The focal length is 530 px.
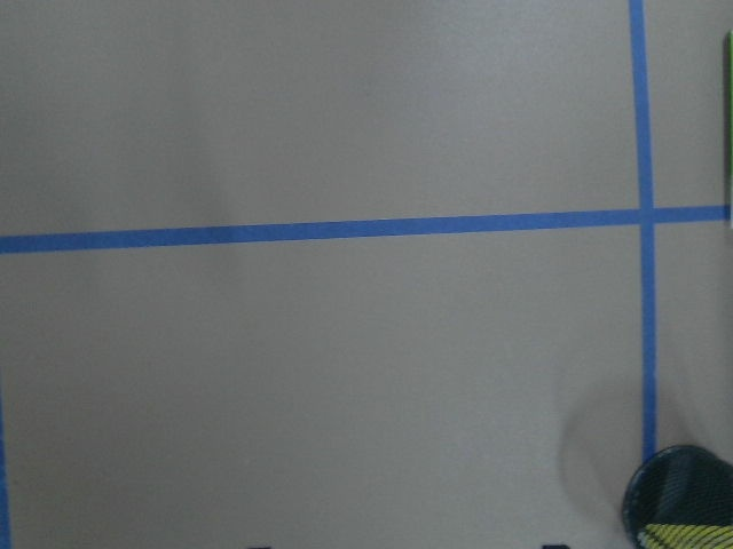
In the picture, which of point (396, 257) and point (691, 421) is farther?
point (691, 421)

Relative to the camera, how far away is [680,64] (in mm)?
344

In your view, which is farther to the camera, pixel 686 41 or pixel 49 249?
pixel 686 41

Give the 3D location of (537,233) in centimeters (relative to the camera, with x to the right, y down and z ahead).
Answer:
(10.8, -2.7, 33.7)

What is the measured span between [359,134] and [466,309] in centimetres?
12.7

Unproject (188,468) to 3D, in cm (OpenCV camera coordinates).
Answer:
(-10.6, 11.4, 31.6)

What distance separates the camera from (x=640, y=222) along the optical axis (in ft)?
1.131

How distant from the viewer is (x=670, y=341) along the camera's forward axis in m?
0.350

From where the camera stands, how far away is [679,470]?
0.347m

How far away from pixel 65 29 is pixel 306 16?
0.445ft

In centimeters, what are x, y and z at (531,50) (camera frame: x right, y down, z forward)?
(10.3, -14.1, 33.2)

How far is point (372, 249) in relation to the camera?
324mm

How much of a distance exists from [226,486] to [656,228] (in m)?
0.317

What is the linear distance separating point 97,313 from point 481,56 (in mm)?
276

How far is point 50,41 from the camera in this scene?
29.8 centimetres

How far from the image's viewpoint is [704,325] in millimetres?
353

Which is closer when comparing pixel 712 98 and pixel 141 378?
pixel 141 378

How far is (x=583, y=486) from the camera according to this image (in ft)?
1.139

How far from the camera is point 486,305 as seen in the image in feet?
1.097

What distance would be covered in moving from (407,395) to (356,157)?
0.491 ft

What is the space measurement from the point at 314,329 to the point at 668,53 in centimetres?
28.9
